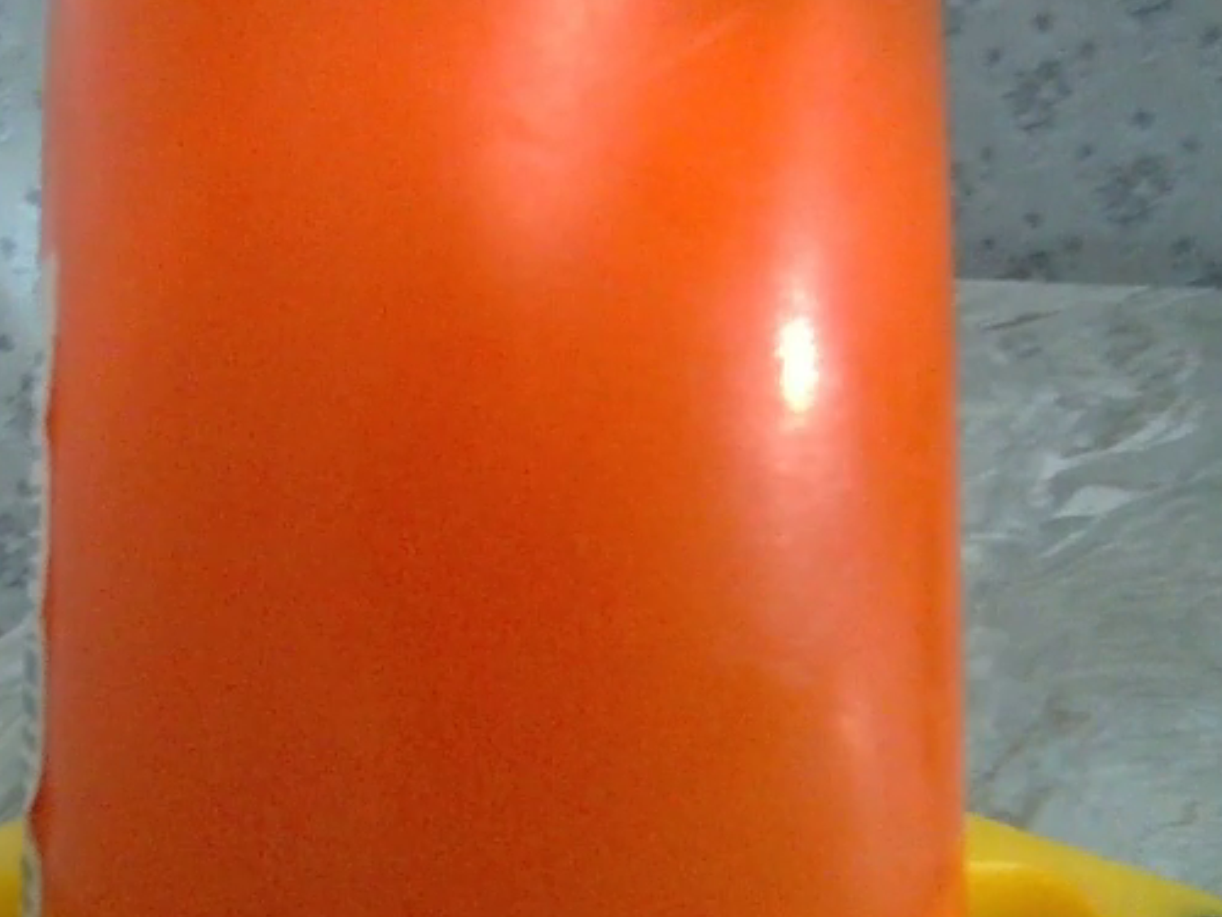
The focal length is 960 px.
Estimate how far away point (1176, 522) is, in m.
0.41
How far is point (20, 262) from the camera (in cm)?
56.0
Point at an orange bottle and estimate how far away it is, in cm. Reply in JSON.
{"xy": [497, 463], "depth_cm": 4.8}
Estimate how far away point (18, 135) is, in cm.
54.9
